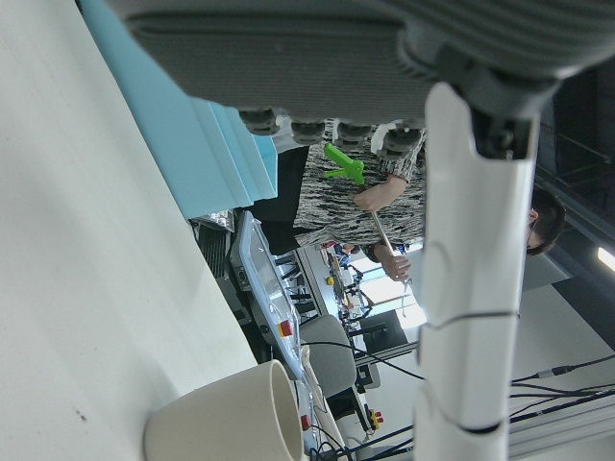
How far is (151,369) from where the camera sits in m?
0.373

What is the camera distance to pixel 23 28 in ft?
1.136

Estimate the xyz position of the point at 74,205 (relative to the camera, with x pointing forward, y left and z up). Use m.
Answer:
(0.339, 0.179, 0.018)

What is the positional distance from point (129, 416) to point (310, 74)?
32.0 cm

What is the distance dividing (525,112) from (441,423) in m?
0.056

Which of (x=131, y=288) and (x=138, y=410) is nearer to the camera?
(x=138, y=410)

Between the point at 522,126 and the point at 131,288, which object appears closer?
the point at 522,126

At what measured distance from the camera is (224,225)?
820 mm

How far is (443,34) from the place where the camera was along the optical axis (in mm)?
62

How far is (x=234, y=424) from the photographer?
0.306 meters

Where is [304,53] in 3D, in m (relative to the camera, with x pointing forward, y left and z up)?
(0.077, 0.001, 0.031)

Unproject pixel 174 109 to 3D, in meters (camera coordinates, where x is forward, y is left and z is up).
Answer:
(0.506, 0.153, 0.136)

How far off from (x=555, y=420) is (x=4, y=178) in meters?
0.842

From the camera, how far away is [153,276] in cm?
43.0

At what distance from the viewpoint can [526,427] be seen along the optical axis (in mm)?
750

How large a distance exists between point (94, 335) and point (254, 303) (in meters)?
0.467

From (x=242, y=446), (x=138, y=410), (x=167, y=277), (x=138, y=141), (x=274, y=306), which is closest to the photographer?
(x=242, y=446)

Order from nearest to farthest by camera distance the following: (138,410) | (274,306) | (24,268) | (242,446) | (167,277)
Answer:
1. (24,268)
2. (242,446)
3. (138,410)
4. (167,277)
5. (274,306)

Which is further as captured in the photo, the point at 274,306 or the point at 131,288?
the point at 274,306

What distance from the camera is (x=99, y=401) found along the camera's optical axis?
0.971 feet

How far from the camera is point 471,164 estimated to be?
72 mm

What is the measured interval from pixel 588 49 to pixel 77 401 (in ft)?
1.020

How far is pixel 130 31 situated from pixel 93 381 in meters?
0.281
